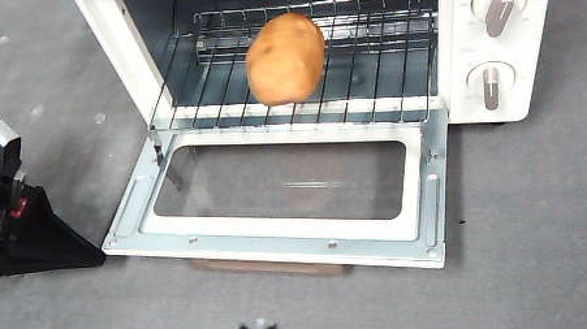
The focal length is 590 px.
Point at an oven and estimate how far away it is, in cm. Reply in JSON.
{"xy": [353, 187], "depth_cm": 55.3}
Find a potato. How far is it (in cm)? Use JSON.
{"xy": [284, 59], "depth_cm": 48.0}
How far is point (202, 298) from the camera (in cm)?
52.3
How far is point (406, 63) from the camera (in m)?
0.577
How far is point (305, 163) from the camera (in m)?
0.583
